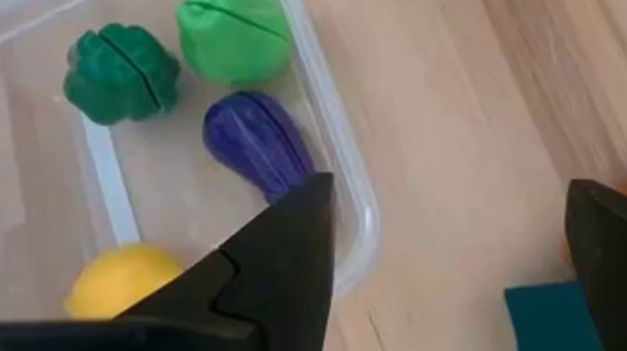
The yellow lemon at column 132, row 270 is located 0.182 meters from the end effector's fingertips.
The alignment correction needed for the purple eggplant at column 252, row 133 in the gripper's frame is 0.068 meters to the left and 0.046 meters down.
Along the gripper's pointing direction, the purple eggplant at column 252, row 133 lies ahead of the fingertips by 0.136 meters.
